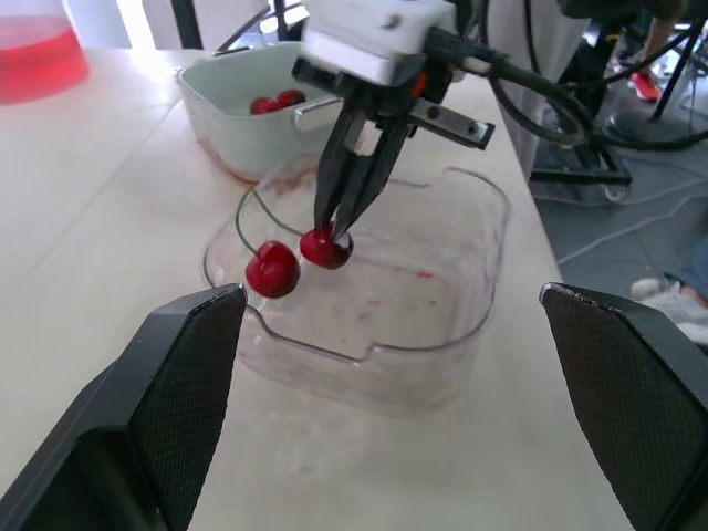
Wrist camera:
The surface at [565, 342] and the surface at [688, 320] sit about 121 centimetres from each other.
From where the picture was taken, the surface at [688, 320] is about 103 centimetres away.
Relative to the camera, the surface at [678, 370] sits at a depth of 6 centimetres.
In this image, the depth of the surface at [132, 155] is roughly 44 centimetres.
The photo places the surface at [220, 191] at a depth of 38 centimetres.
